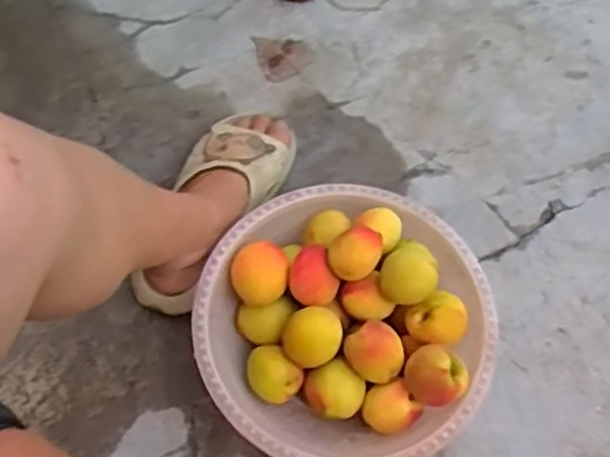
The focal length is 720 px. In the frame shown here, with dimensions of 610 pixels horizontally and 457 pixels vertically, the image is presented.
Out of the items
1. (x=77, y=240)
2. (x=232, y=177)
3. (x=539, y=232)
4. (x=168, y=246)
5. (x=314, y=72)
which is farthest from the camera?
(x=314, y=72)

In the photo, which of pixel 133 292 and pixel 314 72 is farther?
pixel 314 72

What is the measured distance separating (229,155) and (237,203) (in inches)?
2.41

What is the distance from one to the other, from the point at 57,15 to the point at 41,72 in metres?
0.097

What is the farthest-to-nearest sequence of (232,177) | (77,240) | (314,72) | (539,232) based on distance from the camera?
(314,72) → (539,232) → (232,177) → (77,240)

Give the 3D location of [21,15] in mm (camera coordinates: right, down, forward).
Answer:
(-342, -258, 879)

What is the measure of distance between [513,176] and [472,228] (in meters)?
0.090

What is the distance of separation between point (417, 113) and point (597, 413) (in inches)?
15.55

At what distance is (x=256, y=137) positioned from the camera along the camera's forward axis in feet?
2.537

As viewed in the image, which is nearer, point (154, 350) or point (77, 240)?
point (77, 240)

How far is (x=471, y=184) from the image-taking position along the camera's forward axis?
0.829 metres

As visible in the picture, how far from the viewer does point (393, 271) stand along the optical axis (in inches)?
25.32

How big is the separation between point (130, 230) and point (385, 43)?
527 millimetres

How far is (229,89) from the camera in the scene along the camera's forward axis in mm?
874

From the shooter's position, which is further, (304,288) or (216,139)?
(216,139)

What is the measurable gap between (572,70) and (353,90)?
0.291 metres

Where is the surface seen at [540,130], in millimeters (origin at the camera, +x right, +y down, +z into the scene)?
(287, -120, 870)

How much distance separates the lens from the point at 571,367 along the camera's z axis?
74.0cm

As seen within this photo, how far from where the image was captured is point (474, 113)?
34.45 inches

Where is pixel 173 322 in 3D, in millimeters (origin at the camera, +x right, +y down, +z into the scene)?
(-131, 95, 728)

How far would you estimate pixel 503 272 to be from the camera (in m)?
0.777

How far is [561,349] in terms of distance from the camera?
2.447ft

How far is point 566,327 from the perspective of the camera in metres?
0.755
